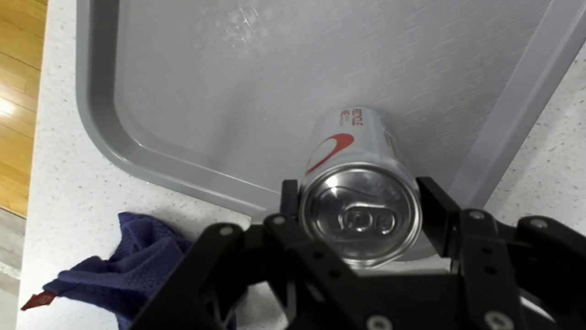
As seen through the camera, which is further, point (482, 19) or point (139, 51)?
point (139, 51)

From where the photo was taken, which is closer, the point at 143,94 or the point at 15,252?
the point at 143,94

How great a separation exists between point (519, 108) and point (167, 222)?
0.29m

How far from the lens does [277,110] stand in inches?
9.66

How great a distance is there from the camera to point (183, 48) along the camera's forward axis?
0.24 meters

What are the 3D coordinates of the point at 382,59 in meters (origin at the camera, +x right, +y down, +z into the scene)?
(0.057, -0.067, 0.222)

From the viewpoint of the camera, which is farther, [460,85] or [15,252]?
[15,252]

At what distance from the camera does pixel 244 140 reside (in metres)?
0.26

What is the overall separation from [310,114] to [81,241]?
261mm

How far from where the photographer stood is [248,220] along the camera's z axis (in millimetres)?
288

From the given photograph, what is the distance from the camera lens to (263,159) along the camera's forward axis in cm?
26.2

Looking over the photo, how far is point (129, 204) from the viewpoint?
0.30 meters

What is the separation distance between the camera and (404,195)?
147 mm

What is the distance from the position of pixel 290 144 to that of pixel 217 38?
91 millimetres

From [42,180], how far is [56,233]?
0.06 meters

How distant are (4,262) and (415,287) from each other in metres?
2.17

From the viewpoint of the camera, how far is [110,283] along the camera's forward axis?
216mm

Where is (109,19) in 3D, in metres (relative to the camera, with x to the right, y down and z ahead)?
(-0.131, -0.099, 0.234)

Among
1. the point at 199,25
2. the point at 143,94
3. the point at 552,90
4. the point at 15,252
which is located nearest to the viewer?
the point at 552,90

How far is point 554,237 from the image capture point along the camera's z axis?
10.9 centimetres

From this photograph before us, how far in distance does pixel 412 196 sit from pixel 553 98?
14.8cm

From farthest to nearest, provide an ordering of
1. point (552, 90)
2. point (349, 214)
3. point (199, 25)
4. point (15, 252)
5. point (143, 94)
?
1. point (15, 252)
2. point (143, 94)
3. point (199, 25)
4. point (552, 90)
5. point (349, 214)

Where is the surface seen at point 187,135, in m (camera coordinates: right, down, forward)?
(-0.086, -0.020, 0.264)
